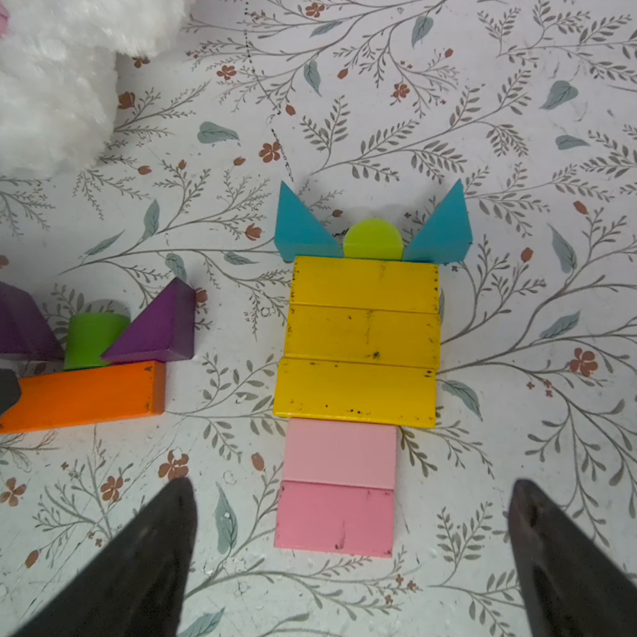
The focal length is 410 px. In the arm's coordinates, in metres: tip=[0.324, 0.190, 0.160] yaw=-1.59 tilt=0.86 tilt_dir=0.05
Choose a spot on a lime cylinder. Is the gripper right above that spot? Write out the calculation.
Lime cylinder: at (373, 240)
Spot straight below the gripper: (375, 477)
Offset right in the picture: about 0.002 m
Offset up in the picture: about 0.119 m
Picture right, in the arm's axes = (cos(yaw), sin(yaw)) = (cos(-1.59), sin(-1.59)) = (-0.019, -1.000)
Picture up, in the arm's axes = (-sin(yaw), cos(yaw)) = (1.000, -0.019)
Move = offset right * picture right + offset up * picture up = 0.002 * (-0.019, -1.000) + 0.119 * (1.000, -0.019) = (0.119, -0.004) m
Target = tip + move = (0.324, 0.190) + (0.119, -0.004) = (0.443, 0.186) m
Length of the move = sqrt(0.119^2 + (-0.004)^2) = 0.119 m
Lined up (within 0.02 m)? 0.119 >= 0.02, so no
